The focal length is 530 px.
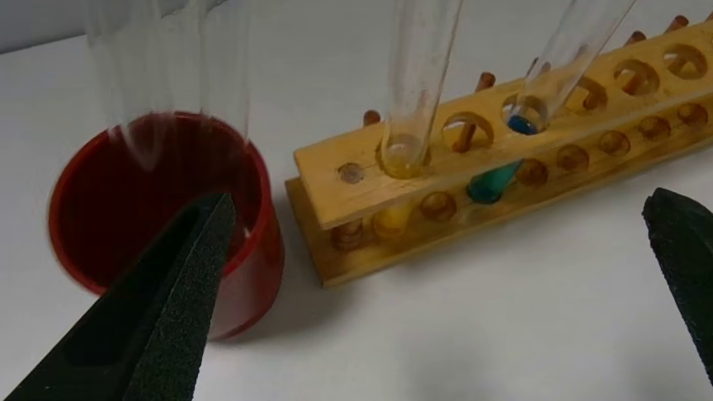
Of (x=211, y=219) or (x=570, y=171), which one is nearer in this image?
(x=211, y=219)

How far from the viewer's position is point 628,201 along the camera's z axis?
1.023 feet

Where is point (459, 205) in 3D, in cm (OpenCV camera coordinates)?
(5.7, 0.3, 29.0)

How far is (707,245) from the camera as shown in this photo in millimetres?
93

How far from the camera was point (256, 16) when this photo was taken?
368 mm

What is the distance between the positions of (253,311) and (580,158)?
202 millimetres

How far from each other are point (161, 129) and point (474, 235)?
17.4 cm

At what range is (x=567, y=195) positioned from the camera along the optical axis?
0.31 m

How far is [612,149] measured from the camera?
0.31 metres

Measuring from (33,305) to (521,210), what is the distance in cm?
26.5

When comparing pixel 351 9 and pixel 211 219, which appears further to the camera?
pixel 351 9

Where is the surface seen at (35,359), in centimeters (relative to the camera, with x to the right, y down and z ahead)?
(-15.8, 7.9, 27.1)

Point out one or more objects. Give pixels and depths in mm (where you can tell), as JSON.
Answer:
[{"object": "blue tube", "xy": [583, 20], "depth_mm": 175}, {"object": "yellow tube", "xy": [422, 53]}]

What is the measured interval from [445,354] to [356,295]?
0.06 m

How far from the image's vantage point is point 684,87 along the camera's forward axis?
0.24 m

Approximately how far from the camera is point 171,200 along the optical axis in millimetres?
251

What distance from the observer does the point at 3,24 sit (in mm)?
340

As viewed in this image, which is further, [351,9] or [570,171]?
[351,9]
